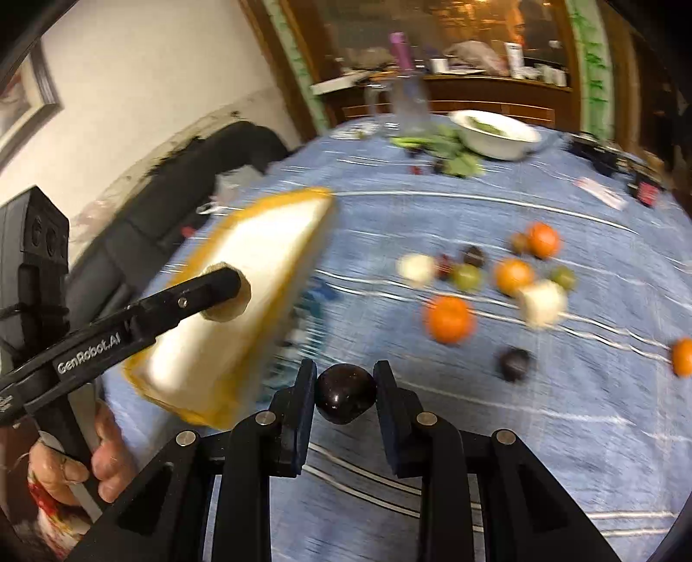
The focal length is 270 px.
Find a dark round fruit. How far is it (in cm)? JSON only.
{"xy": [344, 392], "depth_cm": 10.2}
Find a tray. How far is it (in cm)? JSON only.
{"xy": [259, 277], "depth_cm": 30.5}
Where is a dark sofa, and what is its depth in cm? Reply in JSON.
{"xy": [194, 173], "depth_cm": 96.6}
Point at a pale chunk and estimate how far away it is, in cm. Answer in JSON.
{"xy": [543, 301], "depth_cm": 15.0}
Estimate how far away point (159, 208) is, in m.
0.87
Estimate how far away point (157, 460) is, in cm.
5.1
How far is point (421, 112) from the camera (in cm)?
39.9
